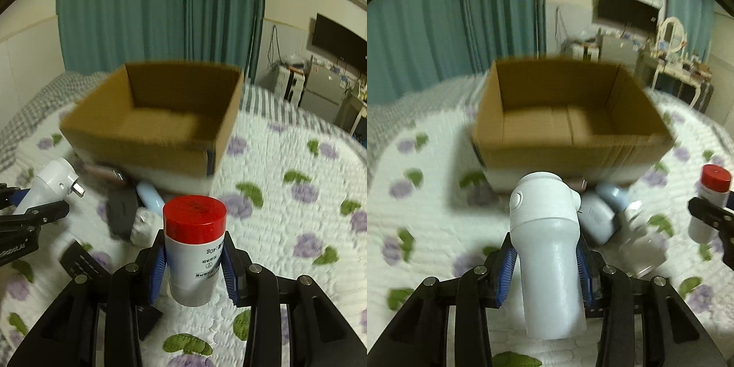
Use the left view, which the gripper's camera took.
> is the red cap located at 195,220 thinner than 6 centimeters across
yes
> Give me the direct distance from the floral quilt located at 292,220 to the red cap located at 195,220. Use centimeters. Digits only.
18.4
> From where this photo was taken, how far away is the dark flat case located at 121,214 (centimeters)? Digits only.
19.9
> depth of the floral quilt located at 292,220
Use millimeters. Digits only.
207
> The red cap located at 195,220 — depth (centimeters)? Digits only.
8.4
